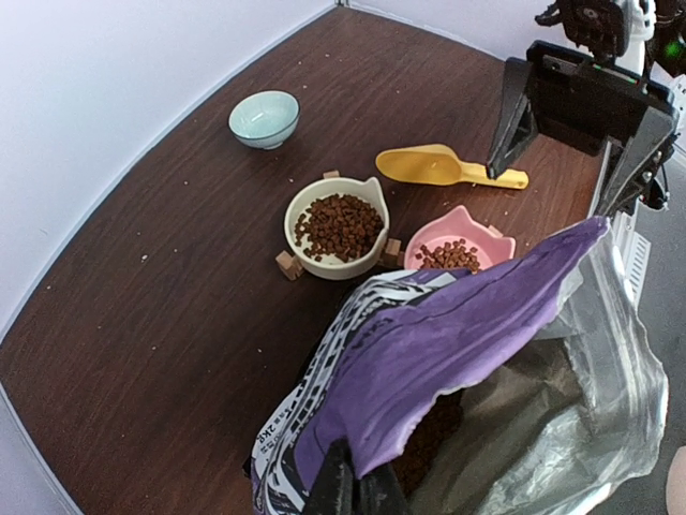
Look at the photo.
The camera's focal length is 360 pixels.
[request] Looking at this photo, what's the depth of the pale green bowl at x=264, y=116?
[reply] 541 millimeters
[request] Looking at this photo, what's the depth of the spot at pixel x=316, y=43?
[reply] 676 millimeters
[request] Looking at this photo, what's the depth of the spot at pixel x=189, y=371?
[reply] 412 millimeters
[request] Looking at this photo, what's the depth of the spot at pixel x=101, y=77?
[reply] 429 millimeters
